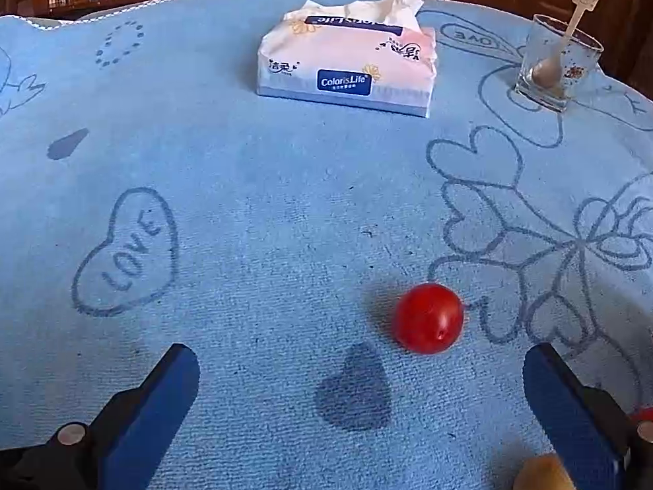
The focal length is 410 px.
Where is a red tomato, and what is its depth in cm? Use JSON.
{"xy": [429, 313], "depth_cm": 15.4}
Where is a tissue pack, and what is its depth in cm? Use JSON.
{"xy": [323, 59], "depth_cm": 25.9}
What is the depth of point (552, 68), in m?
0.310
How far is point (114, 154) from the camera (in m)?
0.223
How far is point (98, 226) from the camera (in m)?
0.186
